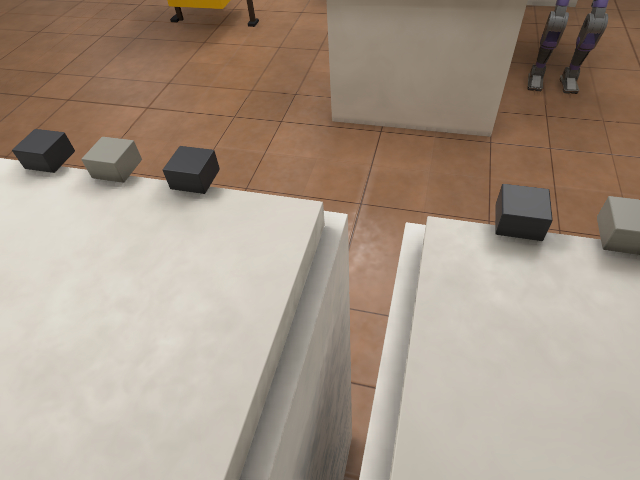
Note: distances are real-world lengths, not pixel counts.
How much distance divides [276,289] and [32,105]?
126.38 inches

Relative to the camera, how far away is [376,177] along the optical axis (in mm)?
2338

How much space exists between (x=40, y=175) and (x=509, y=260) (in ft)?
2.395

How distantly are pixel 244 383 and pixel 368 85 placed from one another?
7.310 feet

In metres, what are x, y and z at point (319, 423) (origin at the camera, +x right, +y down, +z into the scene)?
(-0.001, 0.304, 0.752)

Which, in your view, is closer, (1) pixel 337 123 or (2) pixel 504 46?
(2) pixel 504 46

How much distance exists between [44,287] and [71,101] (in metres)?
2.916

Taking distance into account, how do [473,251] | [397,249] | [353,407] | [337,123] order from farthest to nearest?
[337,123]
[397,249]
[353,407]
[473,251]

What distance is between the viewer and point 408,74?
235.1 centimetres

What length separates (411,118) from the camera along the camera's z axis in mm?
2539

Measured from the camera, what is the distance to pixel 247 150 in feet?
8.372

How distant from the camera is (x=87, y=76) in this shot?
3226 millimetres

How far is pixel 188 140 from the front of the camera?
264.8 cm

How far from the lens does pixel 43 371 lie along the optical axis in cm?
51.1

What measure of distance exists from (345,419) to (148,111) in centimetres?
241.6

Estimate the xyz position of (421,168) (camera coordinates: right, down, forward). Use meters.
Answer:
(0.528, -0.372, 2.364)

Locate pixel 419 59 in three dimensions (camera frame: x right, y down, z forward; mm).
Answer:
(499, -905, 2278)

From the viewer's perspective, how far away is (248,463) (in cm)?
48.1

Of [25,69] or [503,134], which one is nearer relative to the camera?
[503,134]

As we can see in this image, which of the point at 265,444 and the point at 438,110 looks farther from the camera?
the point at 438,110

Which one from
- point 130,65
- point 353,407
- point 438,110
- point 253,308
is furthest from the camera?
point 130,65

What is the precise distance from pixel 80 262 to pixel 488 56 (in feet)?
7.018

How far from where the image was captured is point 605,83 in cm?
277.9
